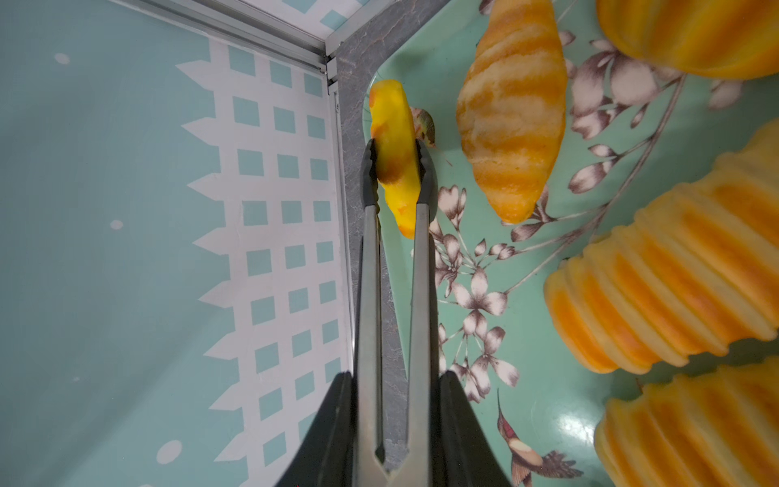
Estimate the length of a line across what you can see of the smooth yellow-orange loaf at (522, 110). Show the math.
Physical size ≈ 6.3 cm
Opposite edges: (457, 107), (564, 113)
Apparent size = √((564 − 457)² + (113 − 107)²) = 107 px
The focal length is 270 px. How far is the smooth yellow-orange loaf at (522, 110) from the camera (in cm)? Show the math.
Distance from the camera = focal length × physical size ÷ apparent size = 270 × 6.3 ÷ 107 = 15.9 cm
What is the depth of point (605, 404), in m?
0.175
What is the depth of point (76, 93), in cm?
24.4
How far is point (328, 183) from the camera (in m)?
0.439
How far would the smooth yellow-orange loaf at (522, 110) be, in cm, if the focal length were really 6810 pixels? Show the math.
Distance from the camera = focal length × physical size ÷ apparent size = 6810 × 6.3 ÷ 107 = 401.0 cm
